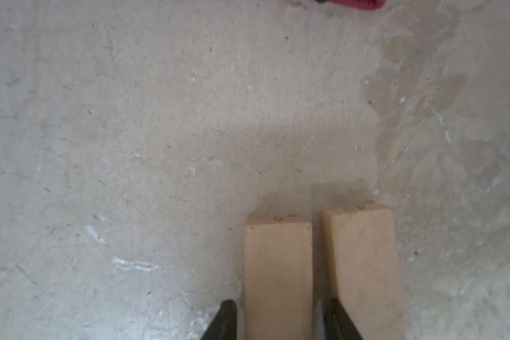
Q1. What's the straight-line gap from fingertip to the tan plank at <278, 239>?
A1. 3 centimetres

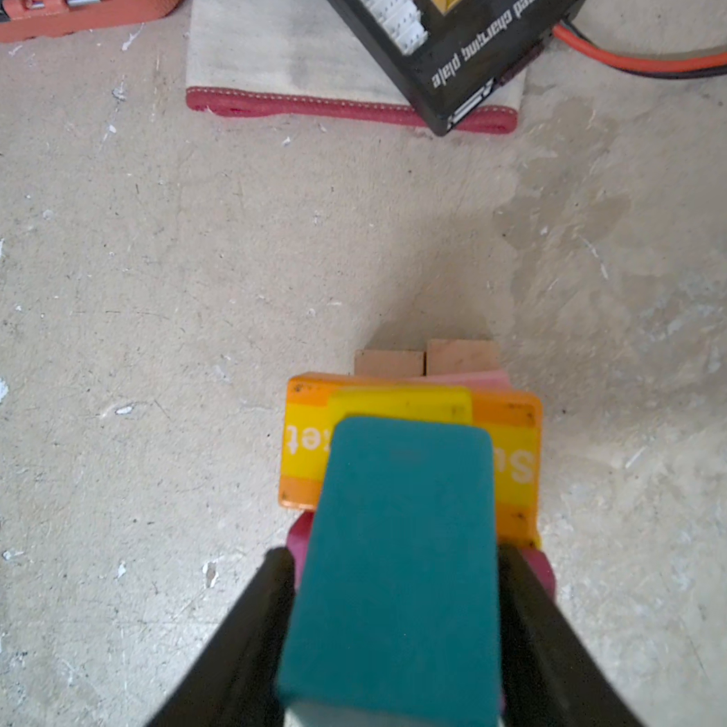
Q2. What's the straight-line gap from fingertip to the black connector board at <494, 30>?
A2. 16 centimetres

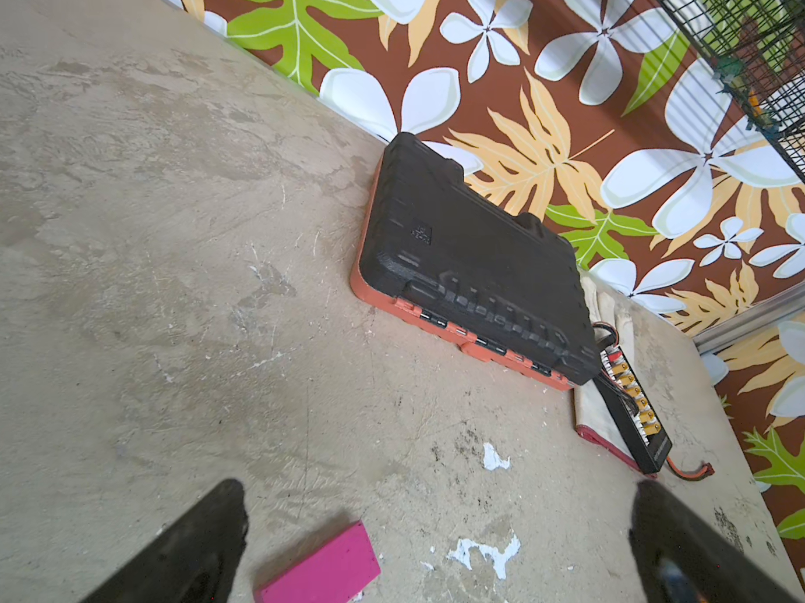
Q3. What's the straight-line gap from fingertip to the red block?
A3. 16 centimetres

